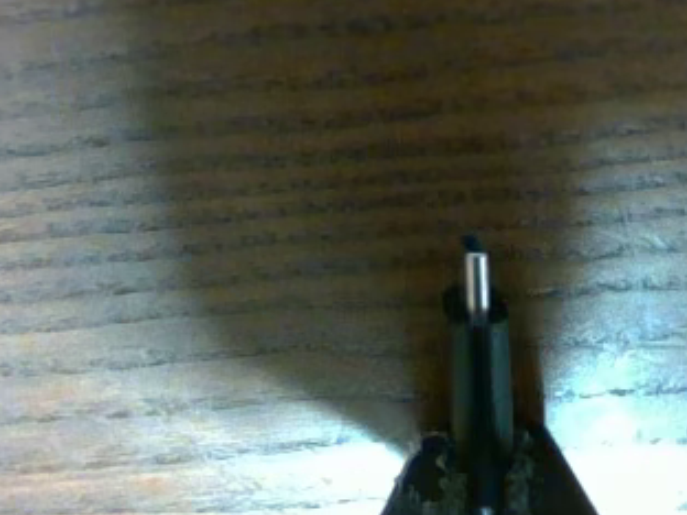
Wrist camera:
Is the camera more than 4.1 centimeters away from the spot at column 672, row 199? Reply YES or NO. YES
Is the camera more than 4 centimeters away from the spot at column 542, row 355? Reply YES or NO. YES
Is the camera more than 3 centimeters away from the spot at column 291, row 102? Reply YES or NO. YES
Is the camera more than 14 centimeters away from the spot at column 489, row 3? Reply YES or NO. NO
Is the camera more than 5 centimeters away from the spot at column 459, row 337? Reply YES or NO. YES
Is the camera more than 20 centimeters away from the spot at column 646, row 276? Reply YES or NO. NO
